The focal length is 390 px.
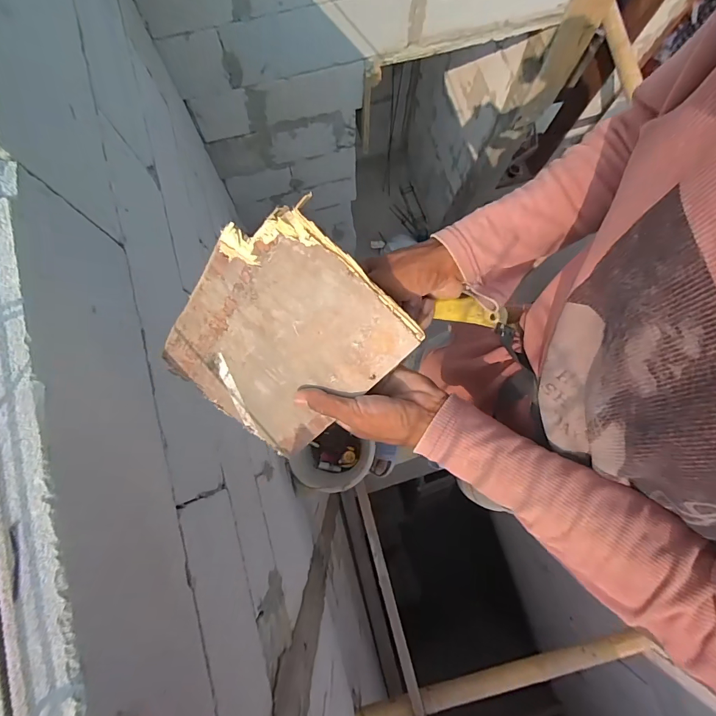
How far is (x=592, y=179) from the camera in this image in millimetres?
331

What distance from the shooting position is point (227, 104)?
1297 mm

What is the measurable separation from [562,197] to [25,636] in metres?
0.540

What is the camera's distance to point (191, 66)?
1137 mm

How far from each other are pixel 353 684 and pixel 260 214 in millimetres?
1999

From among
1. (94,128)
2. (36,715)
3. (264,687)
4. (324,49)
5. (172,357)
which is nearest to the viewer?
(36,715)

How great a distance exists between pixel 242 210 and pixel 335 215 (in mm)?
511

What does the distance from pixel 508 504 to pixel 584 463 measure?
75 mm

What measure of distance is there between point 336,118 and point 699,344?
1570mm

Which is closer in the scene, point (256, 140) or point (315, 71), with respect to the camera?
point (315, 71)

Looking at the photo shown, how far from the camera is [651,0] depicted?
5.419 ft

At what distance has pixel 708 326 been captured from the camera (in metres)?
0.186

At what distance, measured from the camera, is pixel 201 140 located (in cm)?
137.4

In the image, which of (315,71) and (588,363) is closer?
(588,363)

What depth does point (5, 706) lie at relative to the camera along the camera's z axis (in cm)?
27.9

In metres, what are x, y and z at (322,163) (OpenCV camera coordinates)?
(-0.153, -0.834, 1.688)

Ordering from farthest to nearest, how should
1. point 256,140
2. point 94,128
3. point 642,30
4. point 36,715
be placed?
1. point 642,30
2. point 256,140
3. point 94,128
4. point 36,715

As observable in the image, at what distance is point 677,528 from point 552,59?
176.9cm

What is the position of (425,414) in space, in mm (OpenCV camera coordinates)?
(59, 49, 346)

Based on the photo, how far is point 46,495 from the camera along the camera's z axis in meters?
0.305

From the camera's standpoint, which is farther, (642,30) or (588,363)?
(642,30)

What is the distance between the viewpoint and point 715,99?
0.179 m

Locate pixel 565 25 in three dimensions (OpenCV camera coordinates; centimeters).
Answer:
(70.0, -112.5, 133.3)
